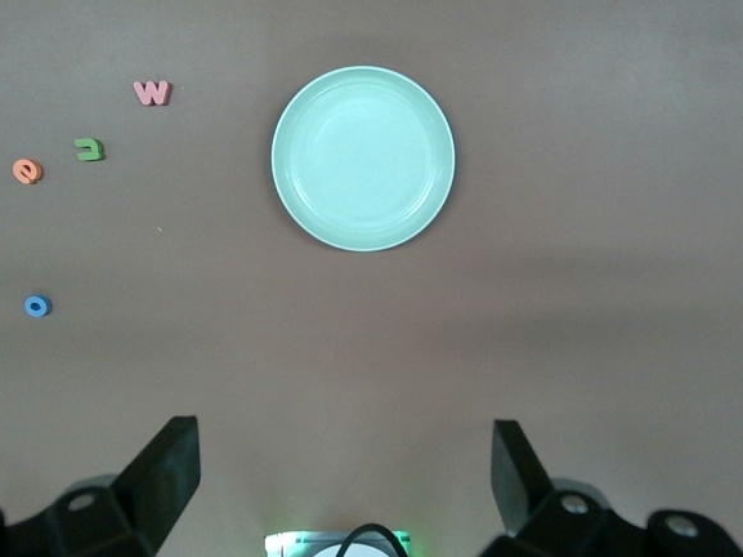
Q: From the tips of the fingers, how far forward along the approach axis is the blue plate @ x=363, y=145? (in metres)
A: Approx. 0.408 metres.
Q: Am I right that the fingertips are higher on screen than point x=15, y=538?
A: Yes.
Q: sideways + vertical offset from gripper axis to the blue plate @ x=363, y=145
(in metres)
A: Left: 0.007 metres, then up: 0.129 metres.
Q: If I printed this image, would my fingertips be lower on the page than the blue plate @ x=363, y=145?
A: Yes.
